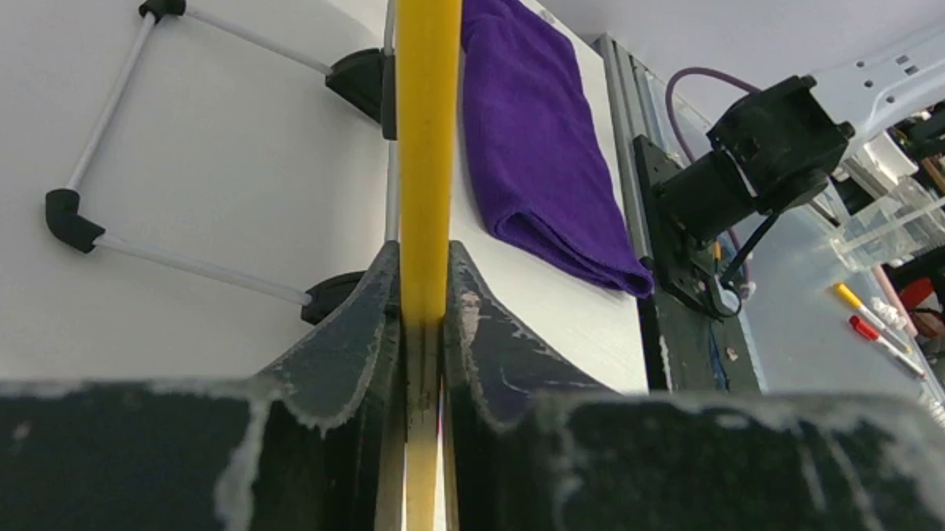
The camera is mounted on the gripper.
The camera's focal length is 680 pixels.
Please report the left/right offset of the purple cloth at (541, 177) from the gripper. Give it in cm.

Roughly 7.6 cm right.

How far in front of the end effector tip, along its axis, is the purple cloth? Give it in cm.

About 20.2 cm.

